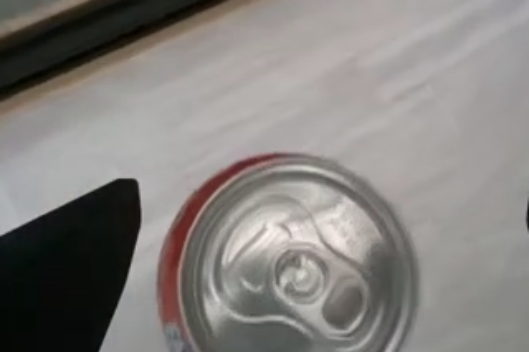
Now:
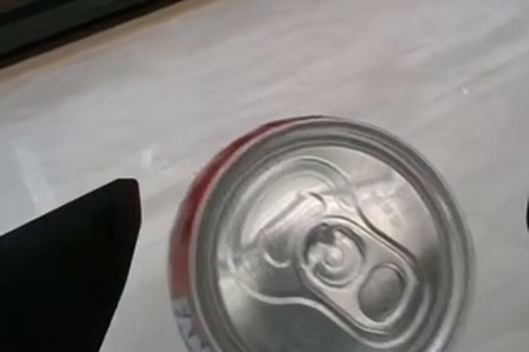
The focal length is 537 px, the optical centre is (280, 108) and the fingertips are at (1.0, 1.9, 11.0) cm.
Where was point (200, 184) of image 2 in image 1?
[182, 223]
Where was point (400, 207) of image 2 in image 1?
[354, 229]
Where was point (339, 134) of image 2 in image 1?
[299, 170]
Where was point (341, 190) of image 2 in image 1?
[303, 220]
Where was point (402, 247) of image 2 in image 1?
[358, 264]
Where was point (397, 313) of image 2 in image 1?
[357, 321]
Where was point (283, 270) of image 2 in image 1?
[258, 293]
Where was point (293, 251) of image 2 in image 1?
[266, 276]
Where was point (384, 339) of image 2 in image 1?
[348, 345]
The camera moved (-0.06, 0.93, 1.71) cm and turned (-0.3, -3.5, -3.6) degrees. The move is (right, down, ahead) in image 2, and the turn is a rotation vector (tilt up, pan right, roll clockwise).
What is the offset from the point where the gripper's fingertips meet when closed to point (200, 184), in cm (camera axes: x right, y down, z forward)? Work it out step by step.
In image 1: (182, 223)
Lens distortion: small
With the camera's turn undone = (182, 223) rotated by (0.3, 3.5, 3.6) degrees = (209, 214)
Parallax in y = 214 − 184 = 30 px
Pixels from centre = 214 − 108 = 106 px
Depth = (focal length × move down − pixels from centre × move ahead) ÷ parallax = (537 × 0.93 − 106 × 1.71) ÷ 30 = (499.41 − 181.26) ÷ 30 = 318.15 ÷ 30 = 10.6 cm
Right of the camera = (x − centre x) × depth ÷ focal length = (200 − 280) × 10.6 ÷ 537 = -1.6 cm
Down from the camera = (y − centre y) × depth ÷ focal length = (184 − 108) × 10.6 ÷ 537 = 1.5 cm
From the fingertips = (right, down, depth) − fingertips = (-1.6, 1.5, 10.6) − (1.0, 1.9, 11.0) = (-2.6, -0.4, -0.4) cm
Is that point where the fingertips would close? maybe
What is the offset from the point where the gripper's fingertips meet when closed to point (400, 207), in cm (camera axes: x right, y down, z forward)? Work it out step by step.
In image 1: (354, 229)
Lens distortion: small
With the camera's turn undone = (354, 229) rotated by (0.3, 3.5, 3.6) degrees = (380, 233)
Parallax in y = 233 − 207 = 26 px
Pixels from centre = 233 − 108 = 125 px
Depth = (focal length × move down − pixels from centre × move ahead) ÷ parallax = (537 × 0.93 − 125 × 1.71) ÷ 26 = (499.41 − 213.75) ÷ 26 = 285.66 ÷ 26 = 11.0 cm
Right of the camera = (x − centre x) × depth ÷ focal length = (400 − 280) × 11.0 ÷ 537 = 2.5 cm
Down from the camera = (y − centre y) × depth ÷ focal length = (207 − 108) × 11.0 ÷ 537 = 2.0 cm
From the fingertips = (right, down, depth) − fingertips = (2.5, 2.0, 11.0) − (1.0, 1.9, 11.0) = (1.5, 0.1, 0.0) cm
Is that point where the fingertips would close? yes
